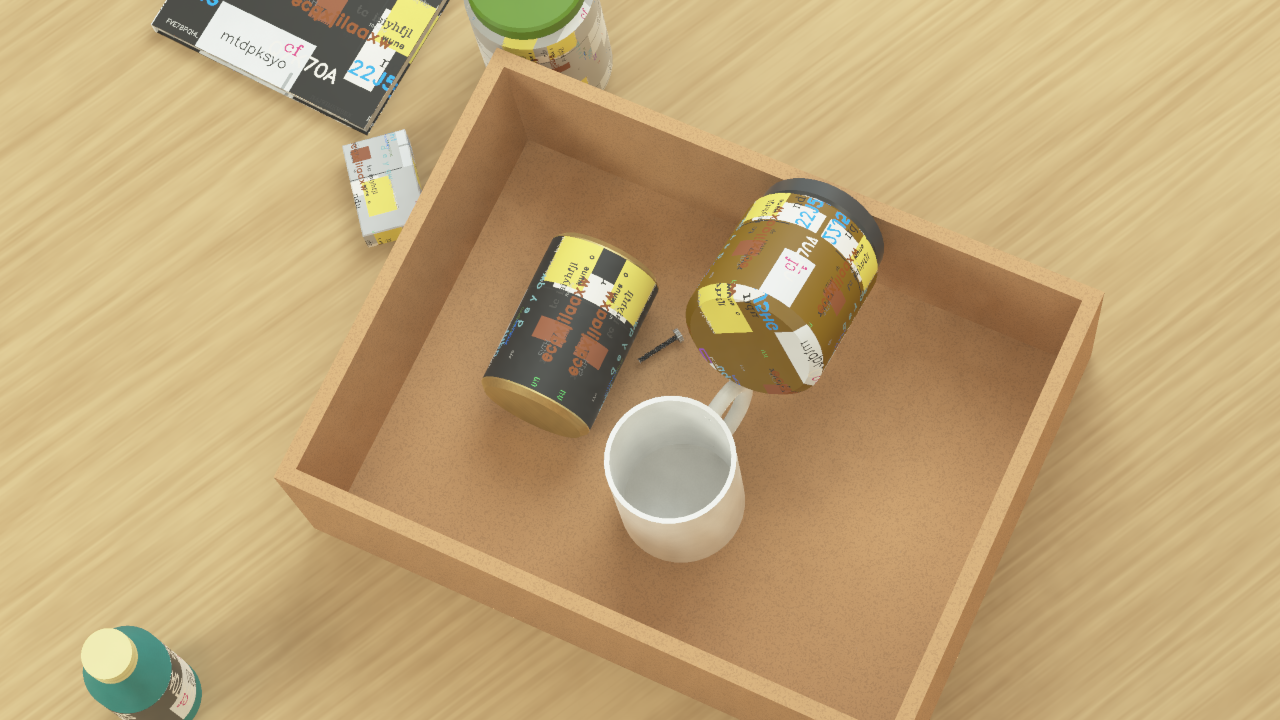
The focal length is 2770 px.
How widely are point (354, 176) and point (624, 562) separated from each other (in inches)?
12.22

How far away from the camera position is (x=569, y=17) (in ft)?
5.566

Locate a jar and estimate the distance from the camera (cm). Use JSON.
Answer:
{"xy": [786, 286], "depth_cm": 159.1}

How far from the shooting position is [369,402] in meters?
1.717

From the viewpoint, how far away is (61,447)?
1779mm

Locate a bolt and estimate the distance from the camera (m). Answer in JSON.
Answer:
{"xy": [663, 345], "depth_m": 1.755}

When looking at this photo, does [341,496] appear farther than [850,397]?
No

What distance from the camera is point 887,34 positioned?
181.7 cm

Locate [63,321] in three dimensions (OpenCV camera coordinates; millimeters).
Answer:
(-375, -25, 1806)

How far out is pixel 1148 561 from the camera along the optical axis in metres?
1.694

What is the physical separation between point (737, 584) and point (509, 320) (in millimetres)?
228

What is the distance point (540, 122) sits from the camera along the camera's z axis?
176.9cm

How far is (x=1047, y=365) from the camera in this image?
1.734 metres

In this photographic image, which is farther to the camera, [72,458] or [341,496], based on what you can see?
[72,458]

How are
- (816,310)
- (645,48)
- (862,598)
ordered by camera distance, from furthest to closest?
1. (645,48)
2. (862,598)
3. (816,310)

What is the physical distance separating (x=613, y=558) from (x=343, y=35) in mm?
401

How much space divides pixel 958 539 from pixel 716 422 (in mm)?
177

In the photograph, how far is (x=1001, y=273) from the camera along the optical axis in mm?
1643

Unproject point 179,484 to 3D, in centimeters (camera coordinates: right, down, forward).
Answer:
(-29.3, 7.9, 176.4)
